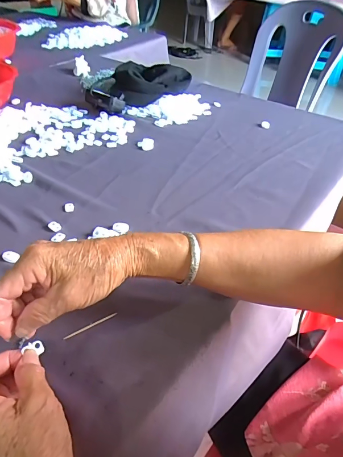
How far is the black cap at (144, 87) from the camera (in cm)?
82.1
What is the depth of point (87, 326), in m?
0.363
